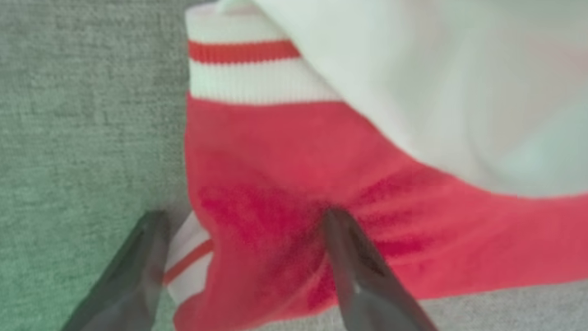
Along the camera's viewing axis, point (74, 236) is 8.3 cm out.
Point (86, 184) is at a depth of 8.1 cm.
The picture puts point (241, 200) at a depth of 9.0 cm.
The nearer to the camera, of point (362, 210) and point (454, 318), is point (362, 210).
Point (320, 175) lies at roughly 9.5 cm from the camera.
